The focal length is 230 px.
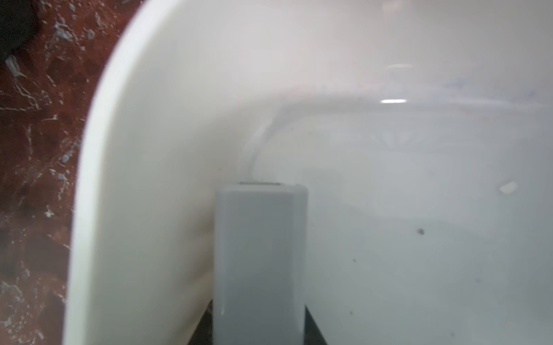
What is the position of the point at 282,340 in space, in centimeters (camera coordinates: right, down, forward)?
(0.1, 4.3, 6.5)

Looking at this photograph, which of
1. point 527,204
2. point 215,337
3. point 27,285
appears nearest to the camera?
point 215,337

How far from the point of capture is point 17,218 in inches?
5.08

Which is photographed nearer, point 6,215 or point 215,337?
point 215,337

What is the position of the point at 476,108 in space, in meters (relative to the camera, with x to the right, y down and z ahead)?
(0.070, -0.021, 0.091)

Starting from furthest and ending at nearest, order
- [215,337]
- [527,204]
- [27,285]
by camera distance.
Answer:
1. [27,285]
2. [527,204]
3. [215,337]

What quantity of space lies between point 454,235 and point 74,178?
0.184 meters

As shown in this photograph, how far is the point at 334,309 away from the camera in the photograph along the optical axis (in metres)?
0.097

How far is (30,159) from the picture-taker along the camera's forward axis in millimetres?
130

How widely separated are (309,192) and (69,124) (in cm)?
14.1

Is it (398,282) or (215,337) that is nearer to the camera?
(215,337)

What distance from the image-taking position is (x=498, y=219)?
0.296ft

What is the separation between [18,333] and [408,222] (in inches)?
8.67

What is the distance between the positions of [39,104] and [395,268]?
20.7cm

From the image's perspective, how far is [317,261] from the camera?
9.9 cm

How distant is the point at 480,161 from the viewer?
0.092m

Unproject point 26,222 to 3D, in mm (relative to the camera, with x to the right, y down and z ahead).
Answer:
(-152, 29, 128)

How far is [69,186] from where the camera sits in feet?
0.407

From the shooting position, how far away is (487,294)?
0.090 m

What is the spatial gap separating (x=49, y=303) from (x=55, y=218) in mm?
46

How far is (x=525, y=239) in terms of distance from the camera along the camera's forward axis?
8.9 centimetres

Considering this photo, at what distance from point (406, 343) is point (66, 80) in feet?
0.683
